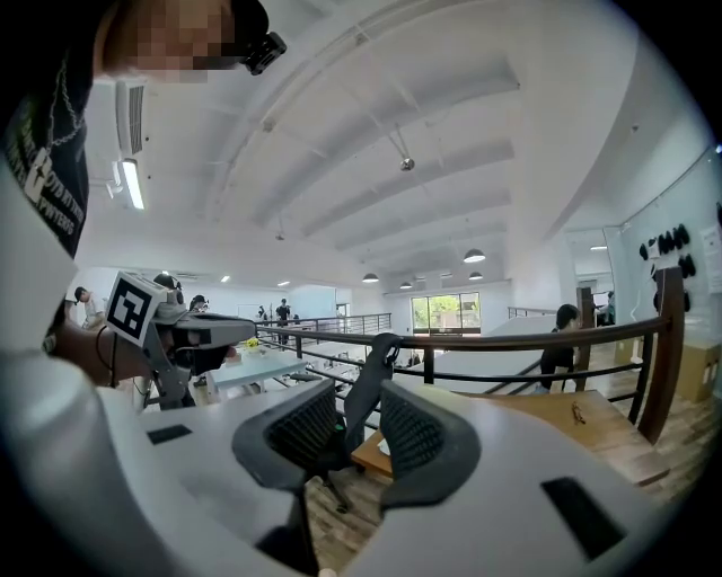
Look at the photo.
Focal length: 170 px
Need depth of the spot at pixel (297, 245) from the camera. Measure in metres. It's 5.217 metres away.
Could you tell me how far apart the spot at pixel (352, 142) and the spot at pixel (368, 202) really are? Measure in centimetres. They're about 158.8 centimetres apart.
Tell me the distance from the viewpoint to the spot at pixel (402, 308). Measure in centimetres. It's about 646.3 centimetres away.
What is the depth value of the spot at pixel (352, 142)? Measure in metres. Depth: 2.042 metres.
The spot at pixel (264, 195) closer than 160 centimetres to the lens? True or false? False
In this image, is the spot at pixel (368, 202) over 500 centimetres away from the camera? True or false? False
